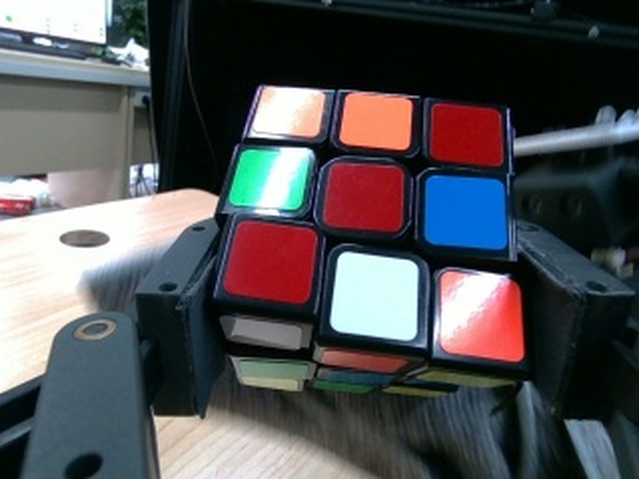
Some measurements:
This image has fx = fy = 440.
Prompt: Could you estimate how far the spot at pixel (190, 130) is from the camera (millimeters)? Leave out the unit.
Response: 1517

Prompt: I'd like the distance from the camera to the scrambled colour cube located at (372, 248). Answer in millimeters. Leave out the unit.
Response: 84

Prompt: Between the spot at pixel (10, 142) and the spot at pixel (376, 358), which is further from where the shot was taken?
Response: spot at pixel (10, 142)

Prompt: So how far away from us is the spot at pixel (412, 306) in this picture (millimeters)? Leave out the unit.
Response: 80

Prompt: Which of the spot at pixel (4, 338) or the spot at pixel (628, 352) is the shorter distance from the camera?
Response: spot at pixel (628, 352)

